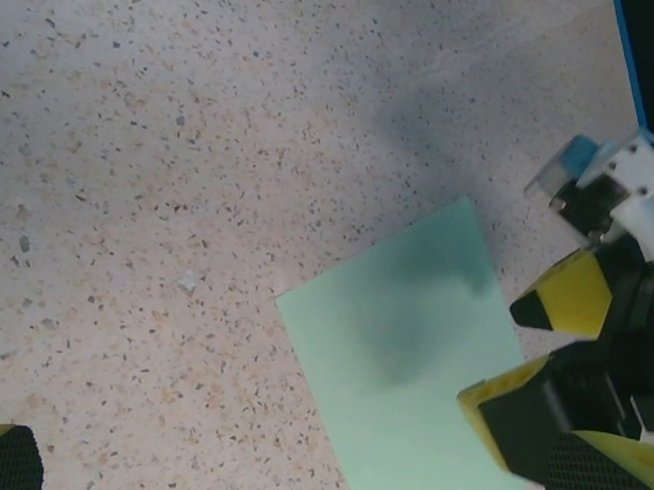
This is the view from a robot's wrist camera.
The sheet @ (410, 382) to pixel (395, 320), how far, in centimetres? 3.5 cm
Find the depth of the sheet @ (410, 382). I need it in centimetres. 30.0 cm
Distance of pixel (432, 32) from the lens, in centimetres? 38.8 cm
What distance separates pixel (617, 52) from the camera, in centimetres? 69.2 cm
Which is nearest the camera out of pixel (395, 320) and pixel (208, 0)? pixel (208, 0)
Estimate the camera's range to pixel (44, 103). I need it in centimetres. 18.8 cm
